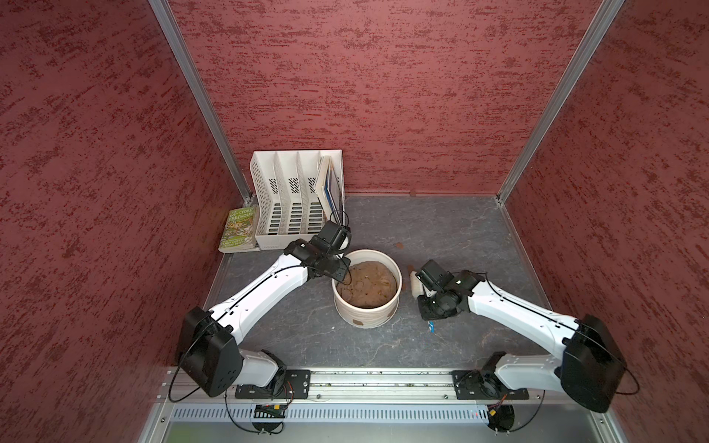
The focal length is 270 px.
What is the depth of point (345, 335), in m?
0.843
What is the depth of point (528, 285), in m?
0.960
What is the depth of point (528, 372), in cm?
55.6
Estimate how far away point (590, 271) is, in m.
0.794
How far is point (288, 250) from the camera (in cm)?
56.6
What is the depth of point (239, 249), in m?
1.018
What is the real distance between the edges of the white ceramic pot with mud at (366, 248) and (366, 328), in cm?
23.9
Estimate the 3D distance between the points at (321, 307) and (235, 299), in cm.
47.3
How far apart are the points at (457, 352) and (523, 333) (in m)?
0.370
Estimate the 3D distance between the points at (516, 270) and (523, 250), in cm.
16.0
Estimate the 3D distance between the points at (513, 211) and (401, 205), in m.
0.511
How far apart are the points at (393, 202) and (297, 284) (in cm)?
75.3
